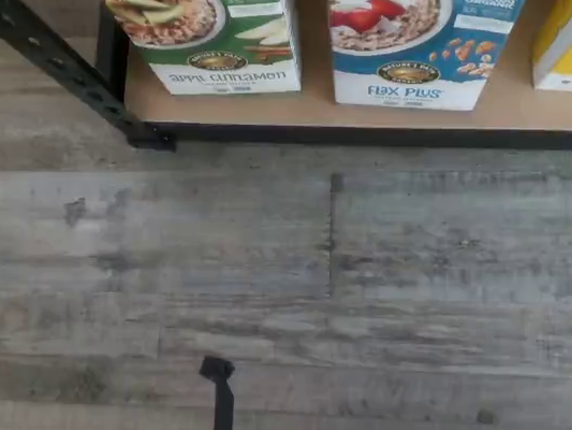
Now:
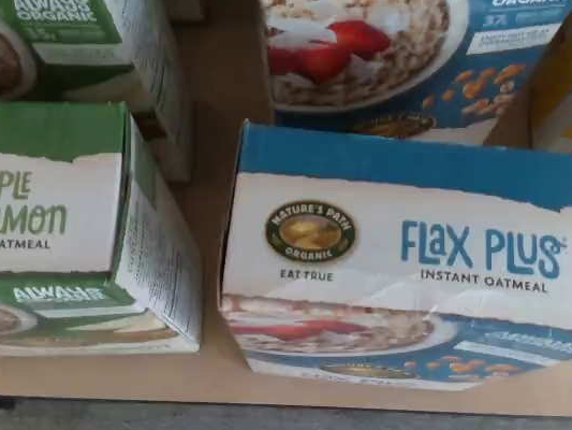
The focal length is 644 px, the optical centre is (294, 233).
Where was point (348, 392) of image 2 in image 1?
[398, 117]
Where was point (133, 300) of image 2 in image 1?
out of view
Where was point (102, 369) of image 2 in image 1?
[239, 105]
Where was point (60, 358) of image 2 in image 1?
[213, 98]
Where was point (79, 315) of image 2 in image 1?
[249, 15]
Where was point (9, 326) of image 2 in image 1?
[208, 30]
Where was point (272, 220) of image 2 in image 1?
out of view
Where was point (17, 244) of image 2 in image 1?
out of view
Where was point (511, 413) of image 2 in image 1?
[508, 127]
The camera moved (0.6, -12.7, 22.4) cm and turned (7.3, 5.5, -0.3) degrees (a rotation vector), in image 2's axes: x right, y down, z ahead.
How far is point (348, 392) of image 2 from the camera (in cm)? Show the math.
Same point in image 1: (398, 117)
Lens distortion: small
With the camera's turn undone = (398, 117) rotated by (-7.3, -5.5, 0.3) degrees = (335, 201)
Parallax in y = 201 - 392 = -191 px
Pixels from centre = 201 - 233 = -32 px
Depth = (focal length * move down - pixels from centre * move ahead) / parallax = (644 * (-12.7) - (-32) * 22.4) / (-191) = (-8178.8 - (-716.8)) / (-191) = -7462 / (-191) = 39.1 cm
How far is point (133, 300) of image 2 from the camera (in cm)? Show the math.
Same point in image 1: out of view, so can't triangulate
Depth by eye ≈ 23.5 cm
